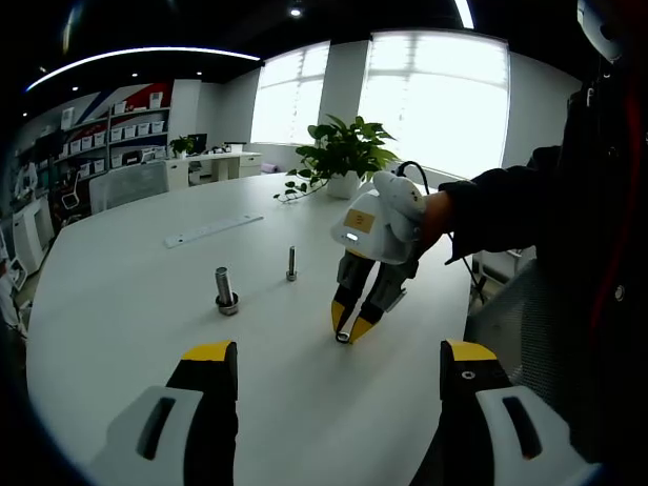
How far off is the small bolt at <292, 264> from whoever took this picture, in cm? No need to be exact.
Its depth is about 37cm.
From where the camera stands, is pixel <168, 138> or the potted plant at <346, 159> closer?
It looks like the potted plant at <346, 159> is nearer.
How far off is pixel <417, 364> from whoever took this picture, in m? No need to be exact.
It's 0.23m away.
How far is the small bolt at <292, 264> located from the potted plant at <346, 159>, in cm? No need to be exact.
Approximately 58cm.
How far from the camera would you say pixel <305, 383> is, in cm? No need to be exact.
It's 20cm away.
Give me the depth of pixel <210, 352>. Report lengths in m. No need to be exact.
0.09m from the camera.
